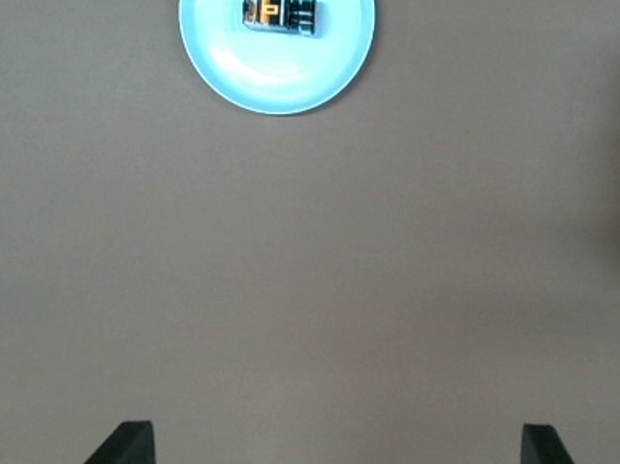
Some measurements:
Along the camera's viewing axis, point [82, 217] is 66.1 cm out.
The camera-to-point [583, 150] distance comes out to 59.4 cm.
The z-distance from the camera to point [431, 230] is 62.4 cm.
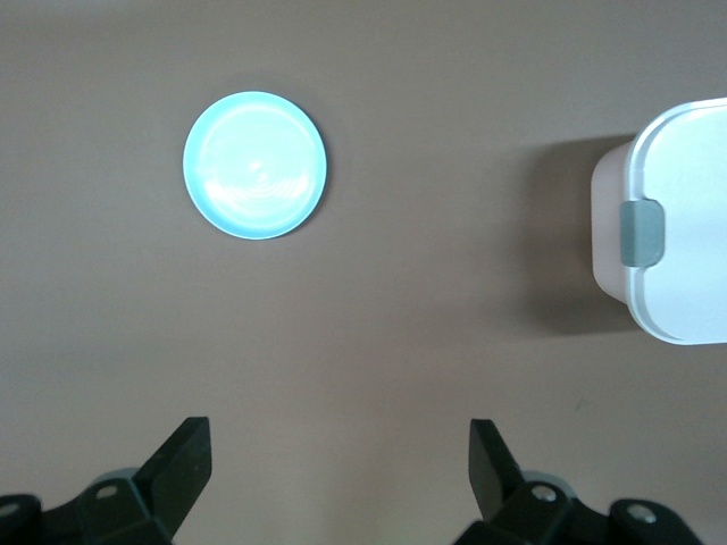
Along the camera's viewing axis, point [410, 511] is 64.7 cm out.
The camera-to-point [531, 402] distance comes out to 61.5 cm.
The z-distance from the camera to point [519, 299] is 59.3 cm.
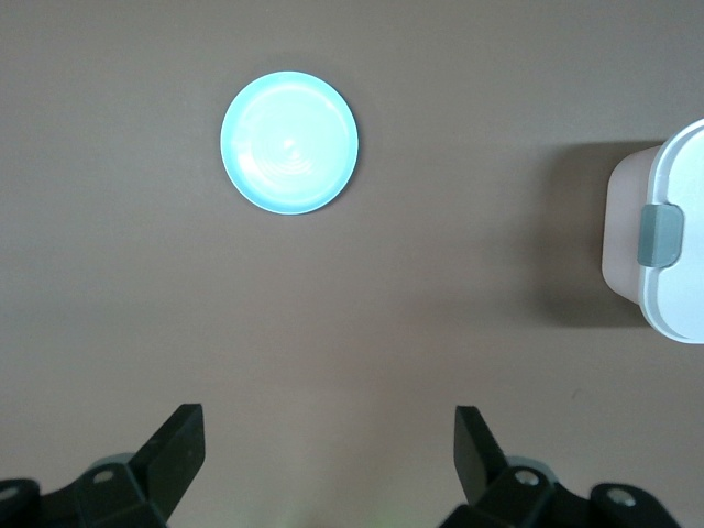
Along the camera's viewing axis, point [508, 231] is 59.2 cm out.
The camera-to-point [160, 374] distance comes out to 65.2 cm.
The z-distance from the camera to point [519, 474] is 10.7 cm.
